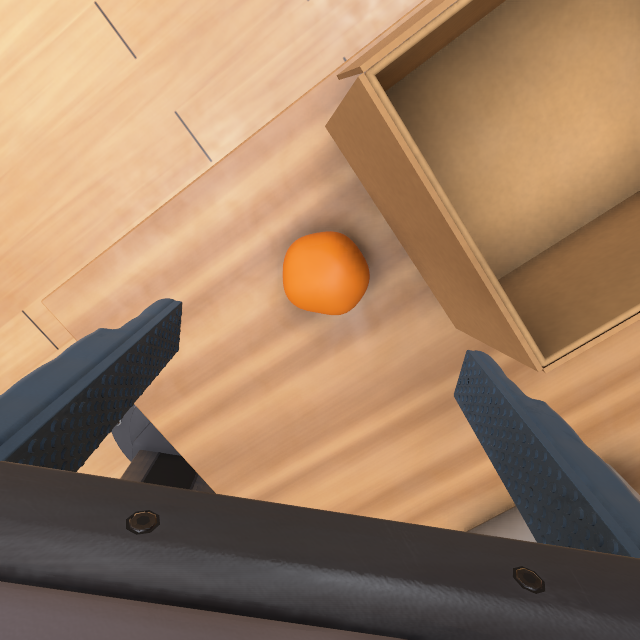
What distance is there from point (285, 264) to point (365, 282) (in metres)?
0.06

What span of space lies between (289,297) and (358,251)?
6.4 centimetres

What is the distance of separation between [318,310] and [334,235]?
5.8 cm

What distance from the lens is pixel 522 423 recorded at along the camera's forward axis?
147mm

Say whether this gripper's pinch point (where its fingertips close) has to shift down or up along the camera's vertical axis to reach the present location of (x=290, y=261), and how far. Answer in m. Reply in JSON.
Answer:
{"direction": "up", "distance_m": 0.058}

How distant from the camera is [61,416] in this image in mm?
110

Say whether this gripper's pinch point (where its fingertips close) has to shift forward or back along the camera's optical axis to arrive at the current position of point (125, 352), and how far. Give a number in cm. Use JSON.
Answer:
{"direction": "back", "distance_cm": 6.4}

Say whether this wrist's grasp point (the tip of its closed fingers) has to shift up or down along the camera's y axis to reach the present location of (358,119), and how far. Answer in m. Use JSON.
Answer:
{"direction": "up", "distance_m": 0.122}

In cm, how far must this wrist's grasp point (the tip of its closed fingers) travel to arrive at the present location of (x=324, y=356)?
19.6

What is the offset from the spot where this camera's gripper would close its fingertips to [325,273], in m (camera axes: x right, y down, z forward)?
(0.003, -0.047, 0.124)

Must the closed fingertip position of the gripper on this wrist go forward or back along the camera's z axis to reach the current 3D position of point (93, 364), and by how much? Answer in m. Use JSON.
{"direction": "back", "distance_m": 0.076}

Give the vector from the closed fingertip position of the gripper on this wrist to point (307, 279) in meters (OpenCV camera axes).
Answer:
(-0.010, -0.044, 0.129)

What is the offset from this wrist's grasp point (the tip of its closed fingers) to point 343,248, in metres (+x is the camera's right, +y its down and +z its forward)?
(0.016, -0.066, 0.127)

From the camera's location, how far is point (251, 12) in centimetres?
96.4

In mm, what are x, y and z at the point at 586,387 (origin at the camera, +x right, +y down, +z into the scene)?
(239, 61, 408)

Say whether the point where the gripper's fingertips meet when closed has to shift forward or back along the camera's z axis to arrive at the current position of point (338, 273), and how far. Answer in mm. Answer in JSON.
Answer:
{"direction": "forward", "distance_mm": 123}

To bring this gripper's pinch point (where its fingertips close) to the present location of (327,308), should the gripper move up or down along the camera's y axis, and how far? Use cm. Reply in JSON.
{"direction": "up", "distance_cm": 2.2}

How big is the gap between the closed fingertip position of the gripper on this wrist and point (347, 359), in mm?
198

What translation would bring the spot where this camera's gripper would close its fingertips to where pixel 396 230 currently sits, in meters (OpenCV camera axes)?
(0.054, -0.078, 0.118)

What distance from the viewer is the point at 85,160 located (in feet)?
3.47
